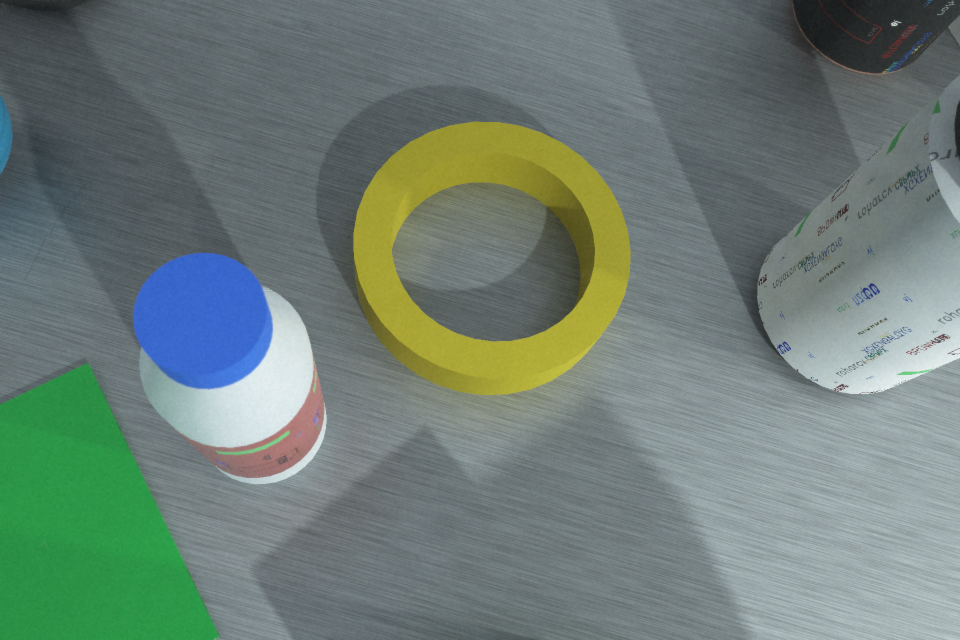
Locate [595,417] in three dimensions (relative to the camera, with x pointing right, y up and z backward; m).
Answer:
(0.044, -0.037, -0.325)

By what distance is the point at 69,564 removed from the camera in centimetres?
28.5

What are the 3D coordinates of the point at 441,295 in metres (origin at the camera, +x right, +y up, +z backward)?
(-0.015, 0.010, -0.334)

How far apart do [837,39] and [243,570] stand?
327 millimetres

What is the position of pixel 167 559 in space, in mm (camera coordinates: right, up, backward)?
(-105, -81, -289)

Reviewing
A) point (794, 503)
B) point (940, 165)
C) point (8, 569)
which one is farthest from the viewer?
point (794, 503)

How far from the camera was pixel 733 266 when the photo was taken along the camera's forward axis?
0.35m

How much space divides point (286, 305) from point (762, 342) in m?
0.20

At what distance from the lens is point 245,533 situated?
0.975ft

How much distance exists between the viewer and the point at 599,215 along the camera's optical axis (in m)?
0.33

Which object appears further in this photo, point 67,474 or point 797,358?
point 797,358

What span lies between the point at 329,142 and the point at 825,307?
0.657 ft

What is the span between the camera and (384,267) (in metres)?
0.31

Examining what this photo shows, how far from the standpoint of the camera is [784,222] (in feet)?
1.19

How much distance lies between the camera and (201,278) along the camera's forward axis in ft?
0.66

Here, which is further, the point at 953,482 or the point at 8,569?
the point at 953,482

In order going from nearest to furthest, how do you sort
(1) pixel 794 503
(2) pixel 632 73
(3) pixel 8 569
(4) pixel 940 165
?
(4) pixel 940 165 → (3) pixel 8 569 → (1) pixel 794 503 → (2) pixel 632 73

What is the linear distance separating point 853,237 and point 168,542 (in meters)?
0.25

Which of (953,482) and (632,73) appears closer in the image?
(953,482)

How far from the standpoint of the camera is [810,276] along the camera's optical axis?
0.30 m

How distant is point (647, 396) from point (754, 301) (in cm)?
6.3

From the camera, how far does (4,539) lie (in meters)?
0.28

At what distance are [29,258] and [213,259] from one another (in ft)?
0.52
